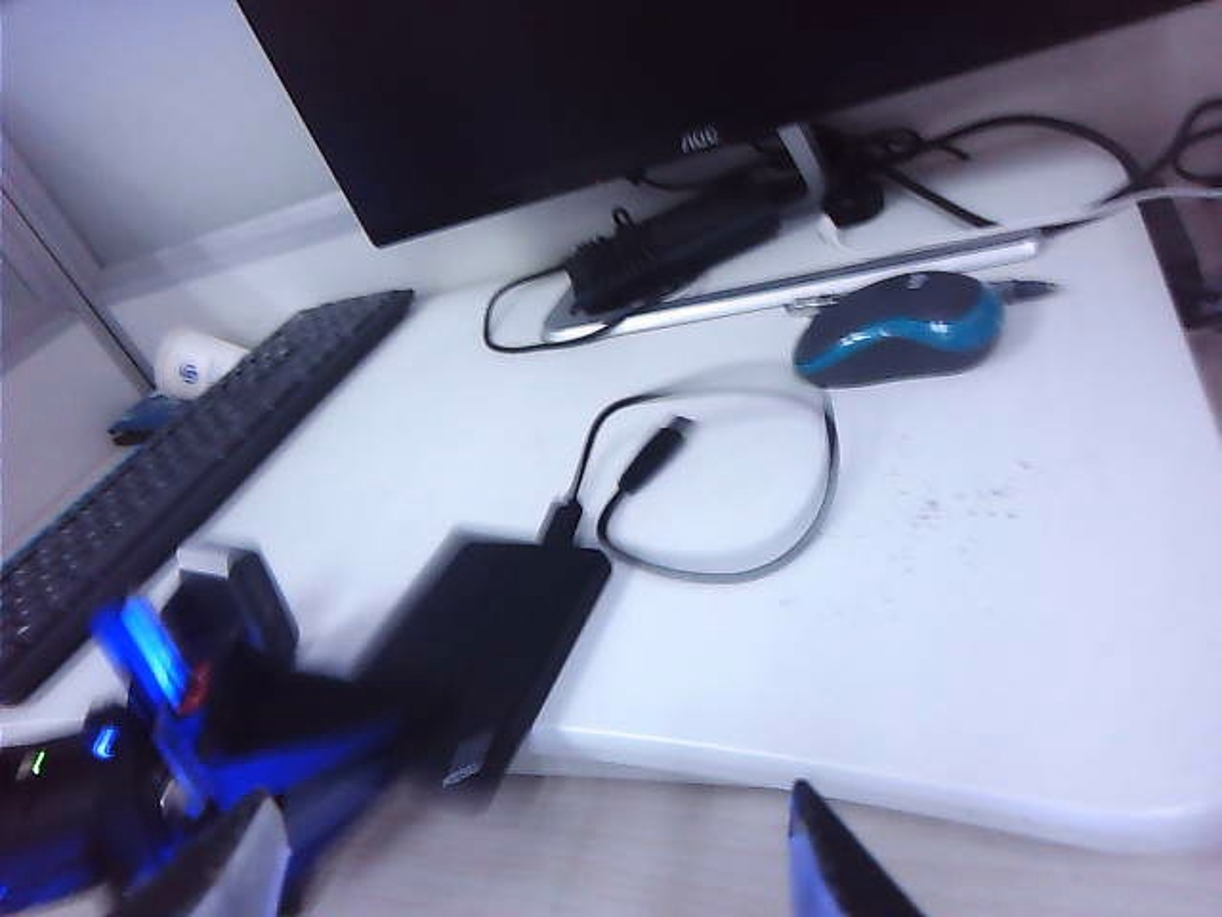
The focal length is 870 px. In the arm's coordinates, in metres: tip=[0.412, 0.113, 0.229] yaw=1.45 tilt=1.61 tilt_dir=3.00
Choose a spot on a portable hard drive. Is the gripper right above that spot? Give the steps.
Portable hard drive: at (493, 648)
Going straight down, the gripper lands: below the picture
Offset right in the picture: about -0.099 m
Offset up in the picture: about 0.201 m
Picture right, in the arm's axes = (cos(yaw), sin(yaw)) = (cos(1.45), sin(1.45)) = (0.121, 0.993)
Picture up, in the arm's axes = (-sin(yaw), cos(yaw)) = (-0.993, 0.121)
Move = offset right * picture right + offset up * picture up = -0.099 * (0.121, 0.993) + 0.201 * (-0.993, 0.121) = (-0.212, -0.074) m
Target = tip + move = (0.412, 0.113) + (-0.212, -0.074) = (0.200, 0.039) m
Distance to move = sqrt((-0.212)^2 + (-0.074)^2) = 0.225 m
Lined up (within 0.02 m)? 0.225 >= 0.02, so no
